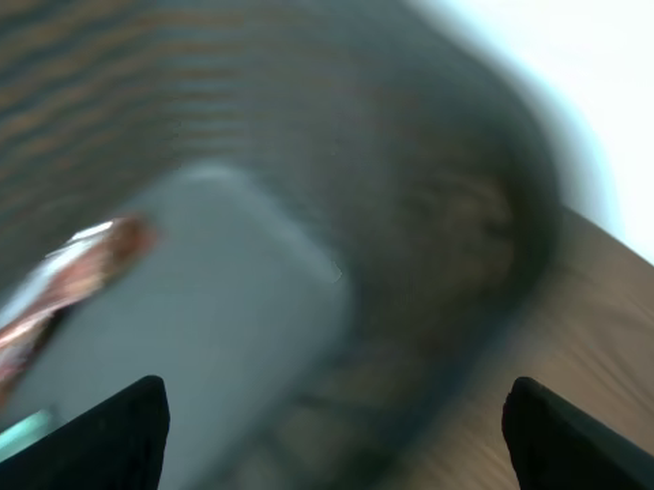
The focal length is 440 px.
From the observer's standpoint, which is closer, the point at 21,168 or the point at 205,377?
the point at 21,168

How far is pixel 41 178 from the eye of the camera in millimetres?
312

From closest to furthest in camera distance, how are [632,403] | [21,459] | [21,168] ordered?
[21,459]
[21,168]
[632,403]

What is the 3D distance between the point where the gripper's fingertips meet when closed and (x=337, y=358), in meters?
0.30

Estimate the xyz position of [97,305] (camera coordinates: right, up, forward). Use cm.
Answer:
(-19.5, -5.2, 37.7)

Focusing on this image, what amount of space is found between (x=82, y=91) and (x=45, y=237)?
0.13m

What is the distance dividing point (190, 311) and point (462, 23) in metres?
0.36

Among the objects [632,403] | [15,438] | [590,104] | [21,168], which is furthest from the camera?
[632,403]

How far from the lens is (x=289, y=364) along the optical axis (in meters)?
0.38

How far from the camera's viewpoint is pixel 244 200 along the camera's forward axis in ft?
1.40

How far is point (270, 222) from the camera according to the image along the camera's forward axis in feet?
1.40

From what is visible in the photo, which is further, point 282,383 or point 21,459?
point 282,383

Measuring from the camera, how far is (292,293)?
405 millimetres

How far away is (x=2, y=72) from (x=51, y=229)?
140 millimetres

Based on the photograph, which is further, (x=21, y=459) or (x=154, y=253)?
(x=154, y=253)

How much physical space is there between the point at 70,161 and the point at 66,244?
8.9 centimetres

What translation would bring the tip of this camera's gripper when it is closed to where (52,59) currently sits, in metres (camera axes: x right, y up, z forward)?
(-0.162, 0.143, 0.165)

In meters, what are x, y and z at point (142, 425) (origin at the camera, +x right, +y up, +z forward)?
(-0.037, -0.037, 0.090)

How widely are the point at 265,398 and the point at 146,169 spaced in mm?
221

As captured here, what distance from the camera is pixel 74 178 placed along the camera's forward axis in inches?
13.18

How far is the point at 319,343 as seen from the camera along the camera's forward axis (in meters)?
0.39

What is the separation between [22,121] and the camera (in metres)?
0.27

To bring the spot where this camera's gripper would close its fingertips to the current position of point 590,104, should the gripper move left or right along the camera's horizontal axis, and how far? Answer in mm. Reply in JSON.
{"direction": "right", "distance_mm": 232}

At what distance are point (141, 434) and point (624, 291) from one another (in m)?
0.53

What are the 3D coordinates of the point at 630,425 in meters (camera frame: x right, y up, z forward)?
(0.298, -0.177, 0.425)

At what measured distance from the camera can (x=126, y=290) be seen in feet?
1.26

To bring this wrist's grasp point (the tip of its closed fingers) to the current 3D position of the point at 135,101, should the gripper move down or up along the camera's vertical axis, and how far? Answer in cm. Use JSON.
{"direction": "up", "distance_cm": 13.9}
